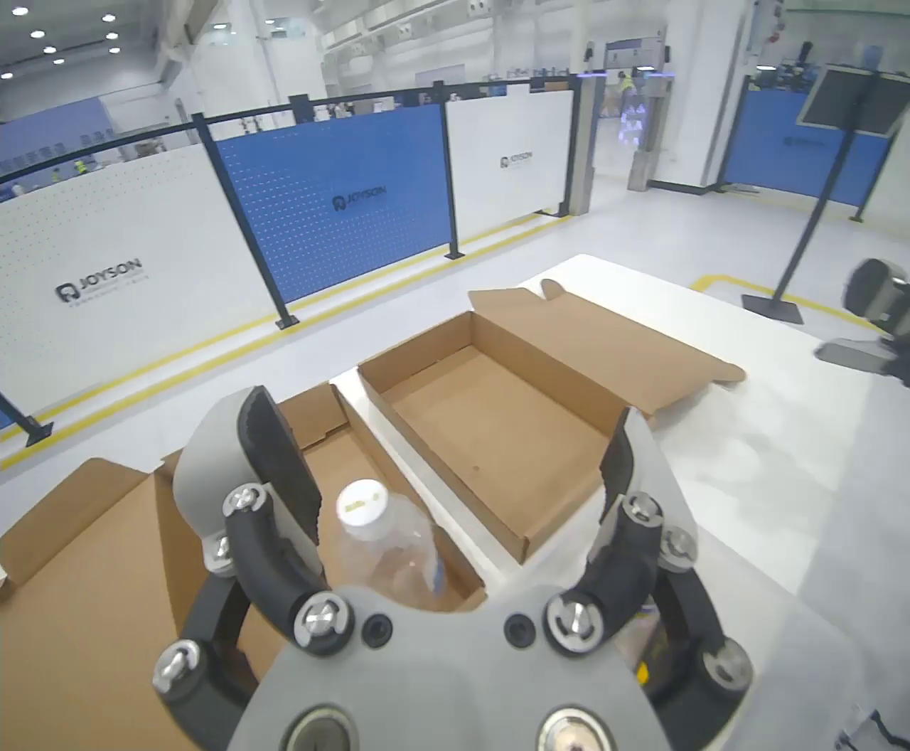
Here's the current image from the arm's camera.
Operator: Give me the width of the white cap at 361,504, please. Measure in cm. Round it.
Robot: 3 centimeters or so.
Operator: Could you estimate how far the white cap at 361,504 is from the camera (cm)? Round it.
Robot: Roughly 19 centimeters from the viewpoint.
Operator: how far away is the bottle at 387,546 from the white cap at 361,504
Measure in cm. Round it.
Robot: About 3 centimeters apart.
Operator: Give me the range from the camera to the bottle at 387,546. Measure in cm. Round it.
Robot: About 20 centimeters from the camera.
